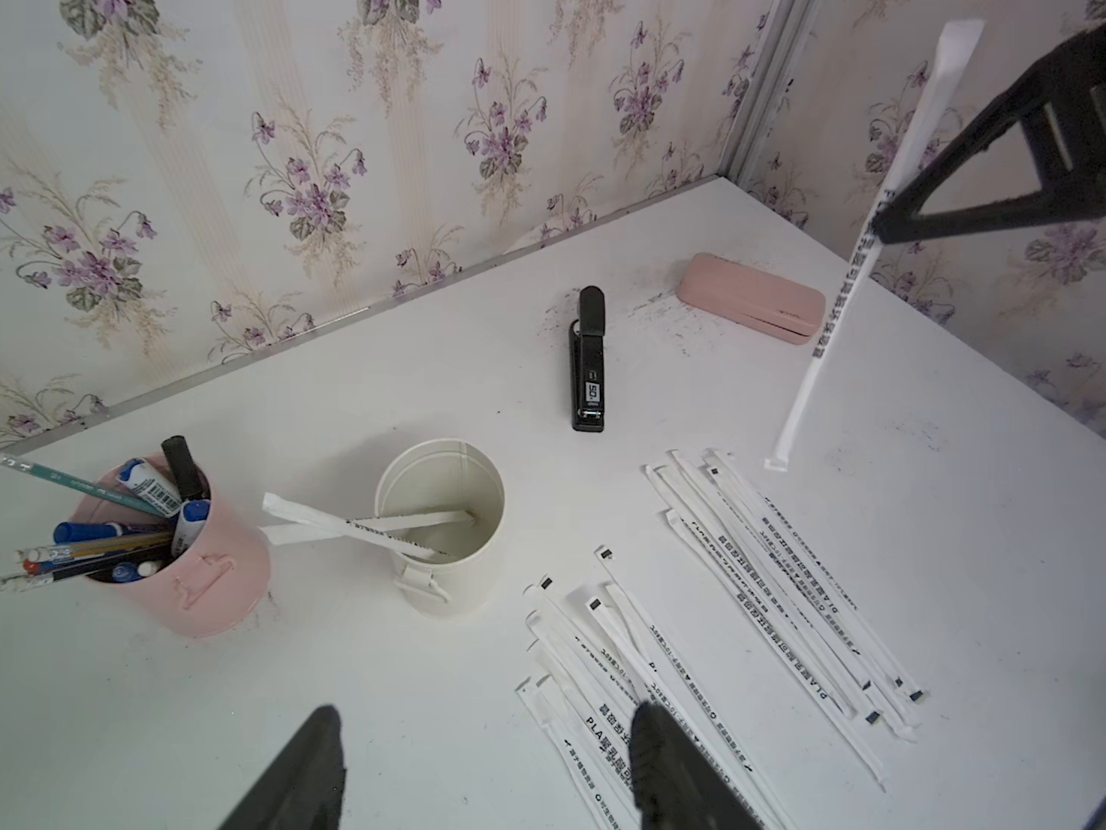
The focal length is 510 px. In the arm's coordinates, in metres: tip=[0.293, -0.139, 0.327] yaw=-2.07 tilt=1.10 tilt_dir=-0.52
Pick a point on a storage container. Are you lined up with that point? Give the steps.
Storage container: at (449, 582)
Going straight down, the gripper lands at: (482, 808)
Error right in the image ≈ -0.025 m
Error up in the image ≈ 0.119 m
Image right, in the arm's axes = (cos(yaw), sin(yaw)) = (cos(-2.07), sin(-2.07)) = (-0.479, -0.878)
Image up, in the arm's axes = (-sin(yaw), cos(yaw)) = (0.878, -0.479)
Move = error right × image right + error up × image up = -0.025 × (-0.479, -0.878) + 0.119 × (0.878, -0.479) = (0.116, -0.035) m
Target = tip + move = (0.293, -0.139) + (0.116, -0.035) = (0.409, -0.174) m
Length of the move = √(0.116² + (-0.035)²) = 0.121 m
Lined up (within 0.02 m)? 0.121 ≥ 0.02, so no
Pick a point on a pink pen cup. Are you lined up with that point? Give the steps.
Pink pen cup: at (206, 578)
Going straight down, the gripper lands at: (482, 808)
Error right in the image ≈ -0.196 m
Error up in the image ≈ 0.123 m
Image right, in the arm's axes = (cos(yaw), sin(yaw)) = (cos(-2.07), sin(-2.07)) = (-0.479, -0.878)
Image up, in the arm's axes = (-sin(yaw), cos(yaw)) = (0.878, -0.479)
Move = error right × image right + error up × image up = -0.196 × (-0.479, -0.878) + 0.123 × (0.878, -0.479) = (0.202, 0.113) m
Target = tip + move = (0.293, -0.139) + (0.202, 0.113) = (0.495, -0.026) m
Length of the move = √(0.202² + 0.113²) = 0.231 m
Lined up (within 0.02 m)? 0.231 ≥ 0.02, so no
